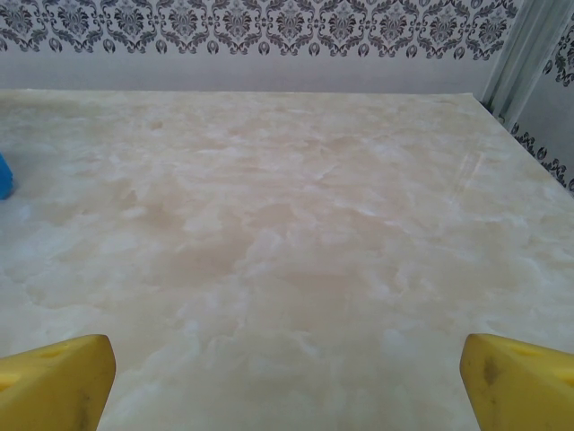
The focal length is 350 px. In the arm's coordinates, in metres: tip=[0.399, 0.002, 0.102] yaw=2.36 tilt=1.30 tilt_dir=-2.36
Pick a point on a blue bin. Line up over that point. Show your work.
Blue bin: pixel (6, 179)
Spot straight below the gripper: below the image
Error right in the image ≈ -0.215 m
Error up in the image ≈ 0.177 m
Image right, in the arm's axes = (cos(yaw), sin(yaw)) = (cos(2.36), sin(2.36)) = (-0.710, 0.704)
Image up, in the arm's axes = (-sin(yaw), cos(yaw)) = (-0.704, -0.710)
Move = error right * image right + error up * image up = -0.215 * (-0.710, 0.704) + 0.177 * (-0.704, -0.710) = (0.028, -0.277) m
Goal = tip + move = (0.399, 0.002) + (0.028, -0.277) = (0.427, -0.275) m
Distance to move = sqrt(0.028^2 + (-0.277)^2) = 0.278 m
Lined up before the move (within 0.02 m)? 0.278 >= 0.02, so no
